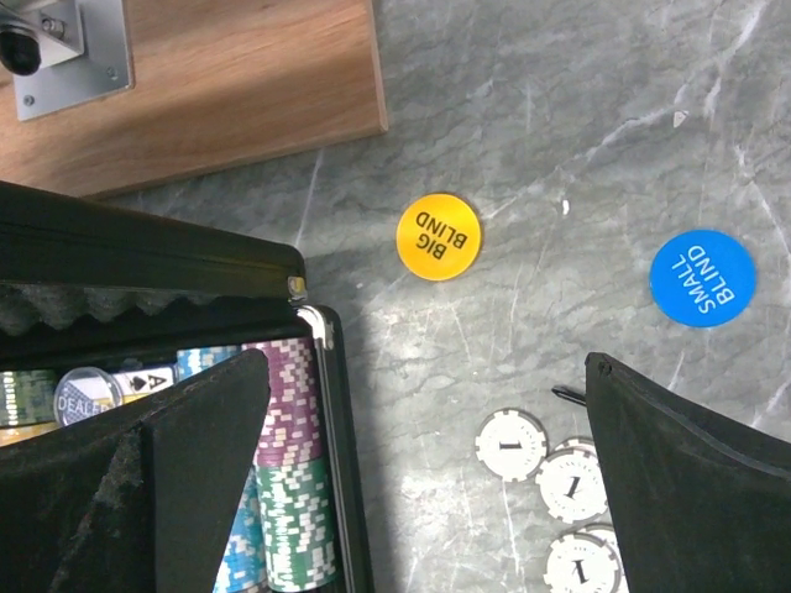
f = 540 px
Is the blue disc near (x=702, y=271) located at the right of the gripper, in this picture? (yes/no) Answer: yes
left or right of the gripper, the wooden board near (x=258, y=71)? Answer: The answer is left.
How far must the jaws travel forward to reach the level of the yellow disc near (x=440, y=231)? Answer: 15 centimeters forward.
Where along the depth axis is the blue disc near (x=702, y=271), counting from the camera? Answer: The depth is 28 centimeters.
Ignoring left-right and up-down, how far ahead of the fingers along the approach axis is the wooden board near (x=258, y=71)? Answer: 24 centimeters forward.
